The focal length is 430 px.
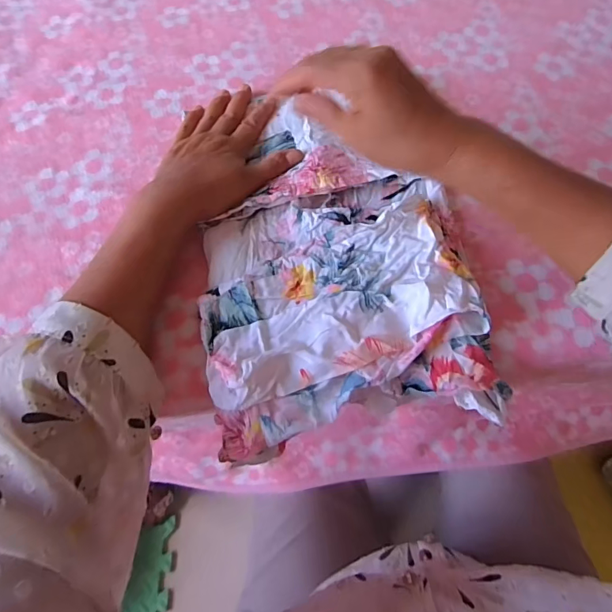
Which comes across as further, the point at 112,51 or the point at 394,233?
the point at 112,51

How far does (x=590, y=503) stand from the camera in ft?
2.997

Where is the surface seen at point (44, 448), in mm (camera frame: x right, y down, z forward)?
(-149, 78, 270)

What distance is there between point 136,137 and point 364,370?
0.343 m

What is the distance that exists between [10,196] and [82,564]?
1.130 feet

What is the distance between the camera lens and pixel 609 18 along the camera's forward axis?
46.1cm

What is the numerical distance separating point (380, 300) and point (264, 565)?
36.7cm

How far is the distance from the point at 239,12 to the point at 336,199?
33.1cm

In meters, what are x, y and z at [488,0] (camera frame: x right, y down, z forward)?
(0.233, -0.390, 0.487)

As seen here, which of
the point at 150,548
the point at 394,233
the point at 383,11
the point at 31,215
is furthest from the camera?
the point at 150,548

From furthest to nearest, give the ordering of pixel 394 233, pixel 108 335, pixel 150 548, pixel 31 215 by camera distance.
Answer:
pixel 150 548, pixel 31 215, pixel 394 233, pixel 108 335

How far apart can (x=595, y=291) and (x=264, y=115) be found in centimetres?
33.8

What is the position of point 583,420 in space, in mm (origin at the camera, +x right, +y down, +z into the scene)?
(343, 135, 531)

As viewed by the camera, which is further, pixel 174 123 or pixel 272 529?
pixel 272 529

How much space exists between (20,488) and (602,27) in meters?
0.693

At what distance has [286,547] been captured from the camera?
1.717 ft

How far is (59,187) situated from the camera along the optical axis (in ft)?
1.401

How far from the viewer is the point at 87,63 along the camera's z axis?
49.7 cm

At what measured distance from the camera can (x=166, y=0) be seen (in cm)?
53.4

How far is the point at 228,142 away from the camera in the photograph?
0.399m

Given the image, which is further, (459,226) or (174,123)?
(174,123)

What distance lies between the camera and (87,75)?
1.604 ft

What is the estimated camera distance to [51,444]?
0.898 ft
